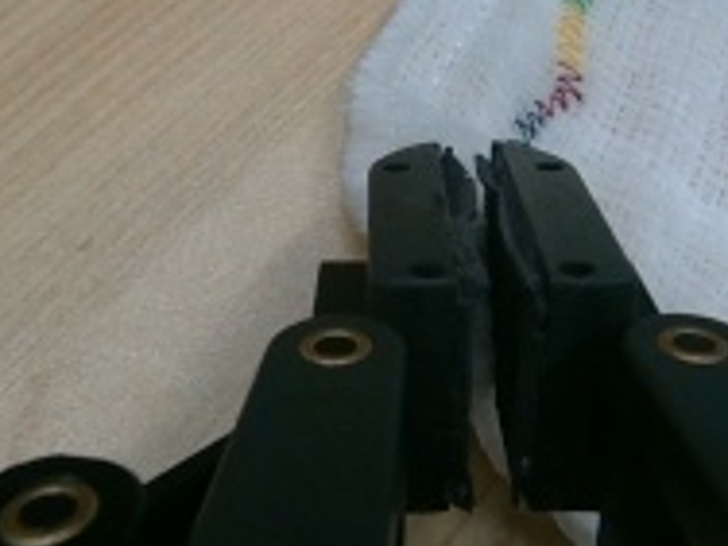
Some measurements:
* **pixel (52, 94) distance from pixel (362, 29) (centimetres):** 4.7
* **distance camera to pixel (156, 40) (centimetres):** 12.9
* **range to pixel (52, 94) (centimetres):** 12.5
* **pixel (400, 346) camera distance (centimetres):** 7.5
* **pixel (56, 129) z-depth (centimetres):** 12.2
